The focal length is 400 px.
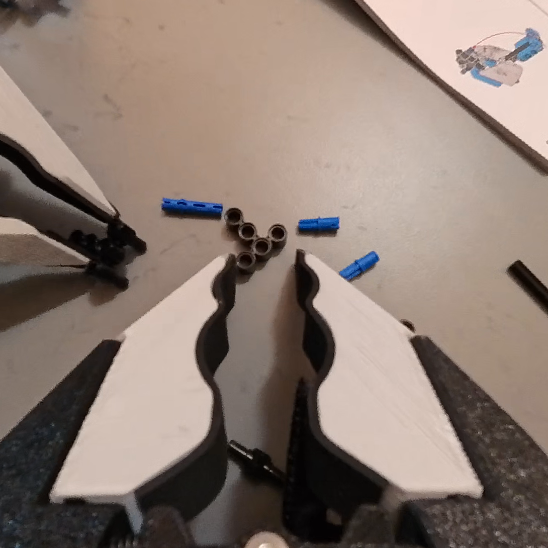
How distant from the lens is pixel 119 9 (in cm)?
19.1

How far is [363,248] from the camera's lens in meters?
0.160

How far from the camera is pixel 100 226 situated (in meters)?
0.164

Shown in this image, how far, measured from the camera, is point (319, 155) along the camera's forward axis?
171 mm

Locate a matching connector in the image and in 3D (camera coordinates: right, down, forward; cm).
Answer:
(254,236), at (-0.8, -1.4, 15.8)

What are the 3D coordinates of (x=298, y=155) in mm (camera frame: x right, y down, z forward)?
(10, -48, 171)

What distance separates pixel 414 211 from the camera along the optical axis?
0.539 feet

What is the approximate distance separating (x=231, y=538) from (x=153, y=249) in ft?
0.358

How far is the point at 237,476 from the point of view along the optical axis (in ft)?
0.454

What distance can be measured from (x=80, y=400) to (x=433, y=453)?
65 mm

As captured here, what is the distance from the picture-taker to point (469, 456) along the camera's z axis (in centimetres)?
6.6

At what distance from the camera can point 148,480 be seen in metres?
0.062

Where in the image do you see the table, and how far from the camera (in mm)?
(206, 87), 180 mm

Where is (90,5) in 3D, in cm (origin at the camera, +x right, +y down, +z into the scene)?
(-8.3, -12.1, 19.1)
